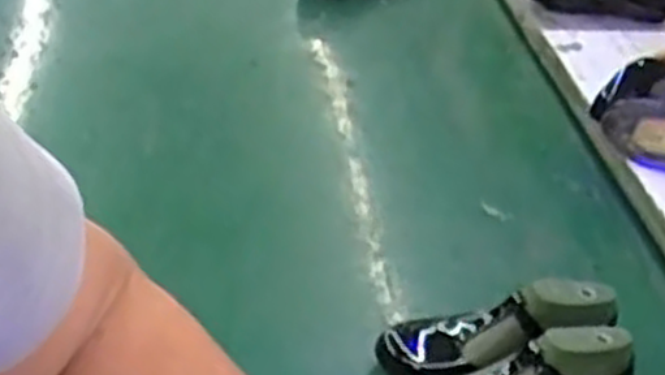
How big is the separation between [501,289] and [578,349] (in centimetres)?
20.3

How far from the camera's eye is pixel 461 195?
127.3cm

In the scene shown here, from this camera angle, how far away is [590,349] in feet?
3.074

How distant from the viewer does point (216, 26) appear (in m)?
1.585

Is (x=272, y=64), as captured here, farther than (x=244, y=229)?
Yes

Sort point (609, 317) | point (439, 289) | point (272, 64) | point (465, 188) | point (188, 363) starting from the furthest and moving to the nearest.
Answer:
point (272, 64)
point (465, 188)
point (439, 289)
point (609, 317)
point (188, 363)

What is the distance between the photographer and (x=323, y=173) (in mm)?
1251

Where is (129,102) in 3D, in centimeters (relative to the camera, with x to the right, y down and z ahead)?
(-30.3, -12.7, 153.2)

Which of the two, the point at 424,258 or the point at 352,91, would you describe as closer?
the point at 424,258

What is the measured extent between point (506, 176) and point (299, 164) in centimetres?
27.1

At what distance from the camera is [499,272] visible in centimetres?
114.8

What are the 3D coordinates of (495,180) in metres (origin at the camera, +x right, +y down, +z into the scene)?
(0.201, -0.010, 1.287)

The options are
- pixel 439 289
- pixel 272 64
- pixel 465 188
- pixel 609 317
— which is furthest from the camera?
pixel 272 64

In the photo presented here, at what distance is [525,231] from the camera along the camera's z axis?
3.960 ft

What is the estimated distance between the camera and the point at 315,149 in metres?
1.266

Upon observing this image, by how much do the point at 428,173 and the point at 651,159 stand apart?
0.891 ft

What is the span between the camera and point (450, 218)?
1253mm

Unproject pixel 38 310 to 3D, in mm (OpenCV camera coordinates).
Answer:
(-96, 40, 339)

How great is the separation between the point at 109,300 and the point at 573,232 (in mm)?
908

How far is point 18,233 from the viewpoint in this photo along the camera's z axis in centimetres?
33.5

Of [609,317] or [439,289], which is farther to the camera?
[439,289]

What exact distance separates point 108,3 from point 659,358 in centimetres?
103.8

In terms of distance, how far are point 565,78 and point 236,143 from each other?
0.486 m
